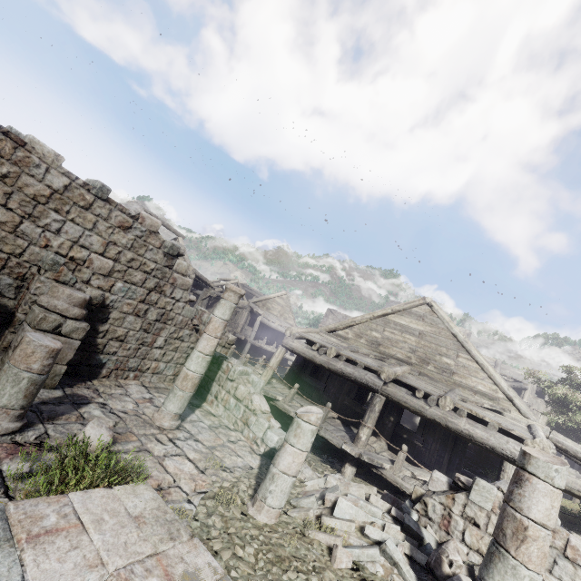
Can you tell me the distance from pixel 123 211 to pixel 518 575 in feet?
32.6

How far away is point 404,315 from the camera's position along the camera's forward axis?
41.8 ft

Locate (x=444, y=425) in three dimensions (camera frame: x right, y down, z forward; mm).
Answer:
(4556, 3992, 8602)

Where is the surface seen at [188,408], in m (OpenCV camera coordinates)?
(-3.21, 3.69, 9.12)

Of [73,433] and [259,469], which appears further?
[259,469]

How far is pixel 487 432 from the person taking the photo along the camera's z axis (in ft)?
26.5

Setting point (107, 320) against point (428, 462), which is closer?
point (107, 320)

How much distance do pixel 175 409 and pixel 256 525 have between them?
11.2 ft

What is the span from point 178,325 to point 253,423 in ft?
13.4

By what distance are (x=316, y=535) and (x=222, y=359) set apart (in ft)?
20.7

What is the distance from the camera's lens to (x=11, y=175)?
231 inches

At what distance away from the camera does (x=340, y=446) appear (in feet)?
30.9

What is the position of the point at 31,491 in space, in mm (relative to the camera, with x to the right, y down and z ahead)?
(-3415, 2650, 3828)

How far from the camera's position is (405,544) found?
5.29 metres

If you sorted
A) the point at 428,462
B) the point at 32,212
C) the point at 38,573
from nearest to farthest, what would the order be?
the point at 38,573
the point at 32,212
the point at 428,462

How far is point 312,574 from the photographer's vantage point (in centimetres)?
436

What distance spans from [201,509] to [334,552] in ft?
7.66

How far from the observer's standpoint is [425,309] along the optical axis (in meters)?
12.4

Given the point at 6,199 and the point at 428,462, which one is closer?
the point at 6,199

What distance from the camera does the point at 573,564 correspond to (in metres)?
5.10

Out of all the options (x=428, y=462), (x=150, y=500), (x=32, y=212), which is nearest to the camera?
(x=150, y=500)

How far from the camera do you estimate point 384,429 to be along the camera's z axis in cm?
1079

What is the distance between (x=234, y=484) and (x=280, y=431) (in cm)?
289
